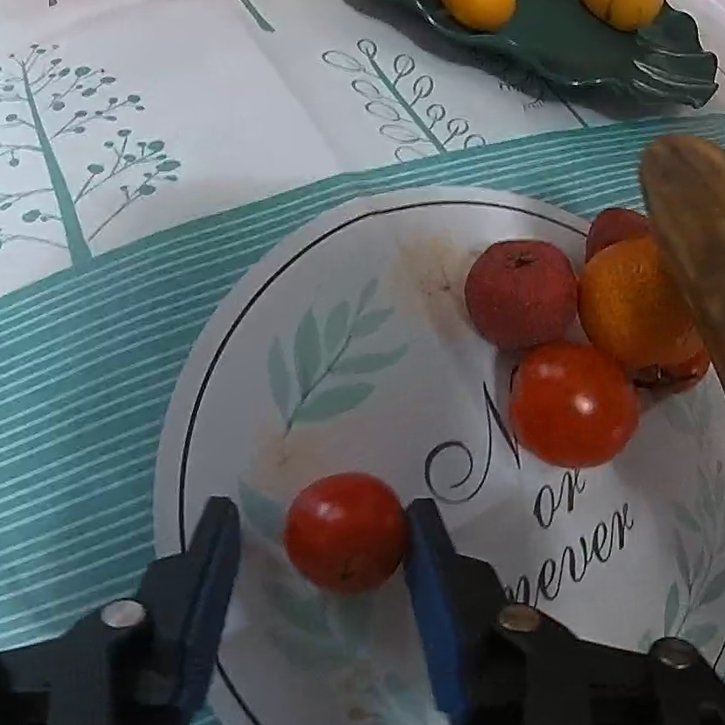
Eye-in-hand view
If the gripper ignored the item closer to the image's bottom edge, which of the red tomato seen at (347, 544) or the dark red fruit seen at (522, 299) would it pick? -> the dark red fruit
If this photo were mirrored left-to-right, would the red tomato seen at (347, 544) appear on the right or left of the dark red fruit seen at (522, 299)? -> right
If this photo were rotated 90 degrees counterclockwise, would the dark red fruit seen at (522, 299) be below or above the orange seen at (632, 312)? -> below
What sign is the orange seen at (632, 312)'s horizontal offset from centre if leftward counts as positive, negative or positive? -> negative
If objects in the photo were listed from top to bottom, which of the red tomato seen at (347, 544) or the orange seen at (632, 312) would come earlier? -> the orange
